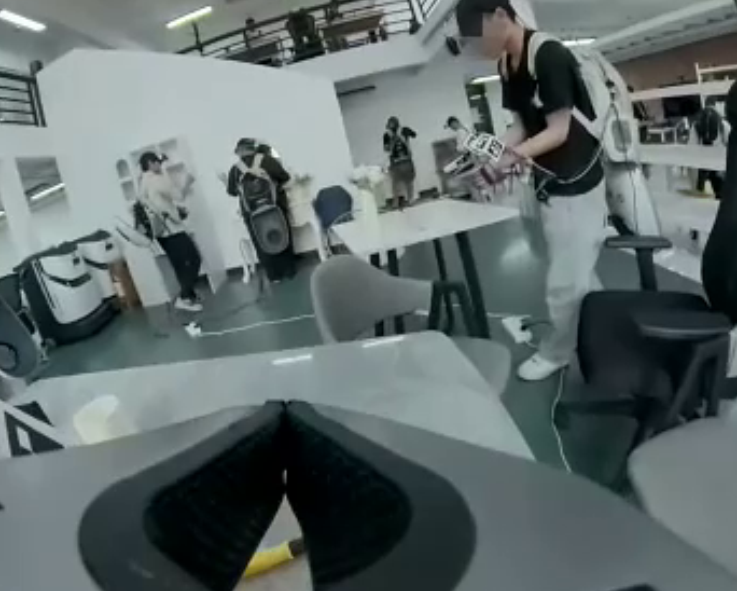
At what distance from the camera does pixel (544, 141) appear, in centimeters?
Around 104.0 centimeters.
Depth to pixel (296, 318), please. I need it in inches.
Around 102.1 inches.
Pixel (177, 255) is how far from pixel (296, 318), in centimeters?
Around 191.0 centimeters.
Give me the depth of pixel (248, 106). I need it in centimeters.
Around 318.6 centimeters.
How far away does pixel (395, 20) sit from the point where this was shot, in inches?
Around 179.7 inches.
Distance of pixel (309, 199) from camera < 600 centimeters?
Yes.
